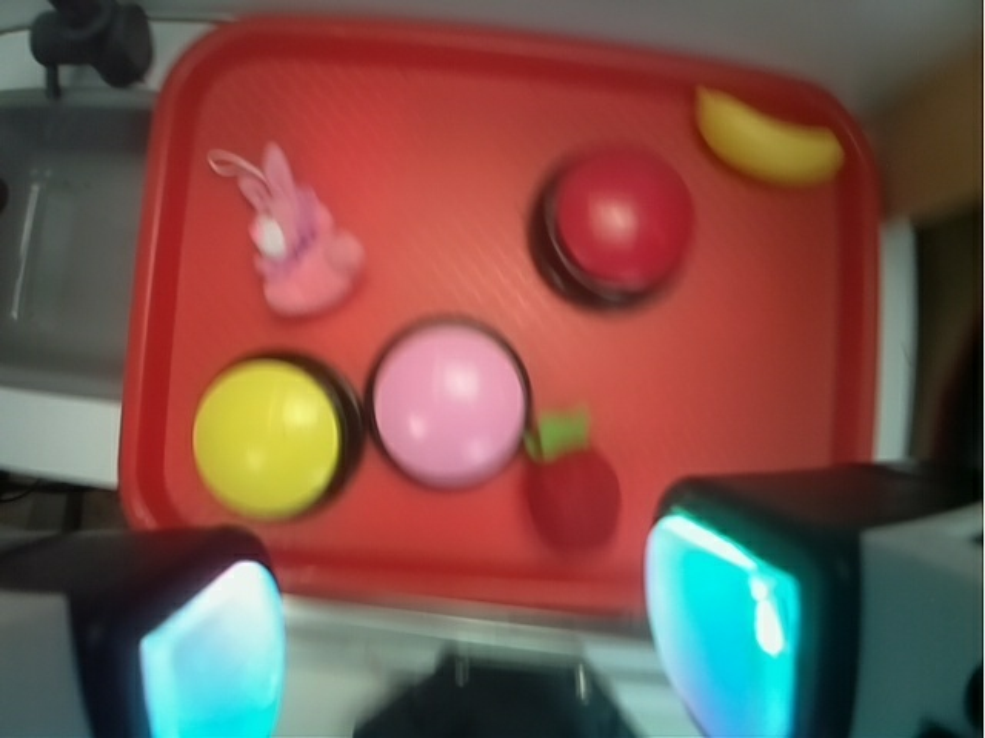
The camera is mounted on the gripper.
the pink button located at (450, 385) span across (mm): 74
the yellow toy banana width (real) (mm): 36
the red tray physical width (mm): 414
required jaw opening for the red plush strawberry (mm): 45
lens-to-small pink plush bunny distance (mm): 244
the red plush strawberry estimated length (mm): 70
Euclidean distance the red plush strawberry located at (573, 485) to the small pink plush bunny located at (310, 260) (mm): 167
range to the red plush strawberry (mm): 245
